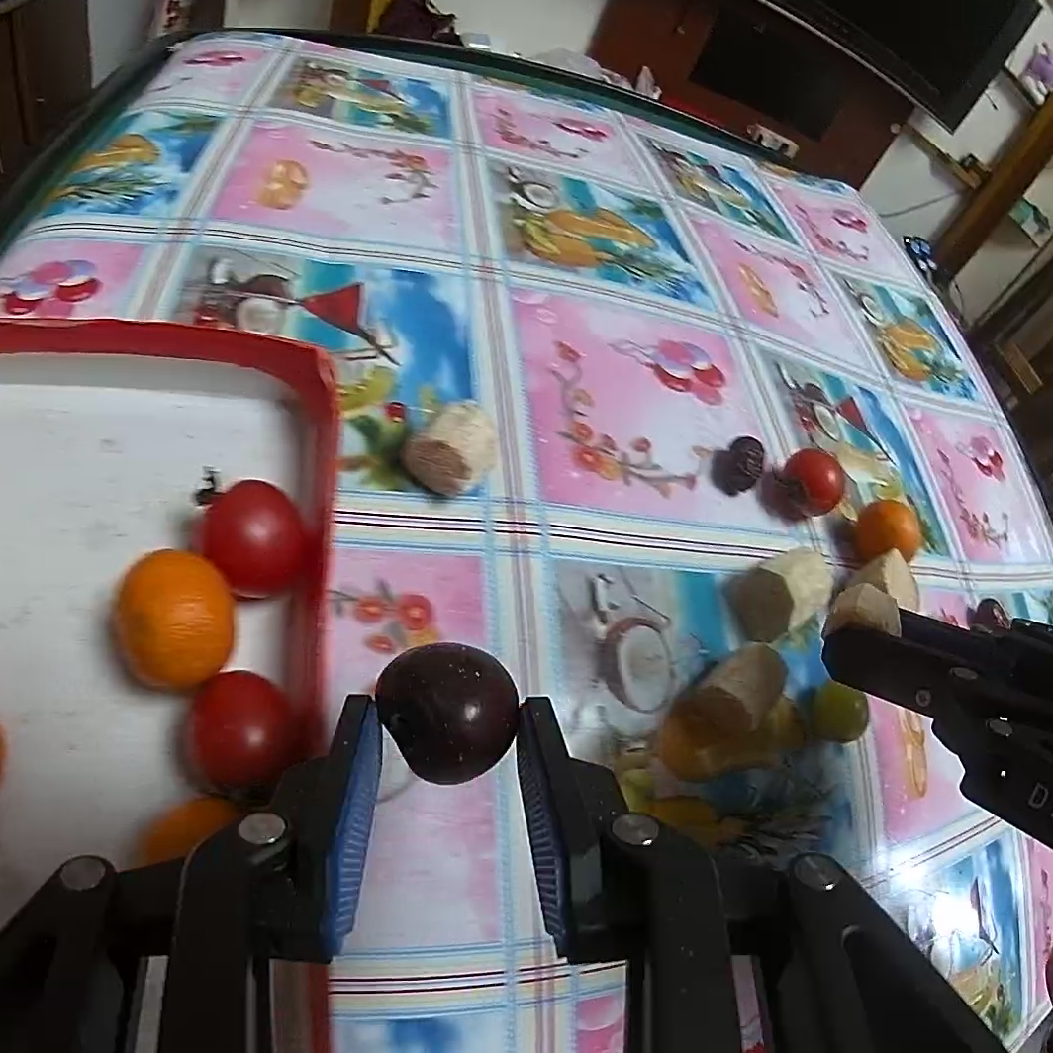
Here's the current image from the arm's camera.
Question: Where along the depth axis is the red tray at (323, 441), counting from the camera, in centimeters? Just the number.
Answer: 18.0

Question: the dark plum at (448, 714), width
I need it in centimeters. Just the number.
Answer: 2.6

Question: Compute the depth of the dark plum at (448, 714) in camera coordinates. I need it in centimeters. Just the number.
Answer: 10.8

